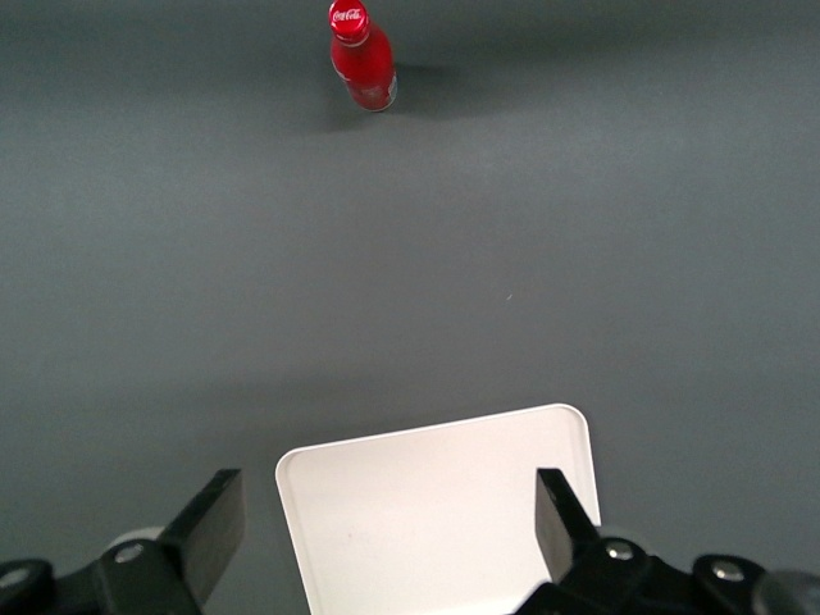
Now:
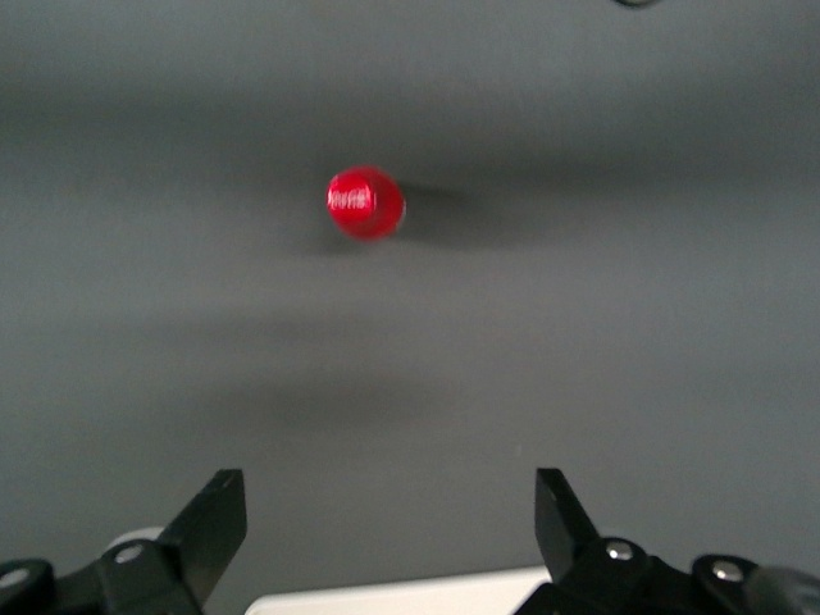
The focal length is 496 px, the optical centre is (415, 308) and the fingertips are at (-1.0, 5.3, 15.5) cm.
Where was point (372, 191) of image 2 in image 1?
[365, 10]
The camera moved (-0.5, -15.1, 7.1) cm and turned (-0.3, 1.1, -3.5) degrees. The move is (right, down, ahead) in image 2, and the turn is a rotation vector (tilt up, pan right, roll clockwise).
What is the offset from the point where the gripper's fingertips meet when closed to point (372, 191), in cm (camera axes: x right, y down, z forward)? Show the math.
Match in image 1: (365, 10)
Lens distortion: small
Corrected for the turn = (365, 10) rotated by (0.3, -1.1, 3.5) degrees = (374, 3)
Parallax in y = 3 - 191 = -188 px
Pixels from centre = 3 - 308 = -305 px
Depth = (focal length × move down - pixels from centre × move ahead) / parallax = (496 × (-15.1) - (-305) × 7.1) / (-188) = (-7489.6 - (-2165.5)) / (-188) = -5324.1 / (-188) = 28.3 cm
Right of the camera = (x - centre x) × depth / focal length = (372 - 415) × 28.3 / 496 = -2.5 cm
Down from the camera = (y - centre y) × depth / focal length = (191 - 308) × 28.3 / 496 = -6.7 cm
Offset = (right, down, depth) - fingertips = (-2.5, -6.7, 28.3) - (-1.0, 5.3, 15.5) = (-1.5, -12.0, 12.8) cm
Between the fingers? no
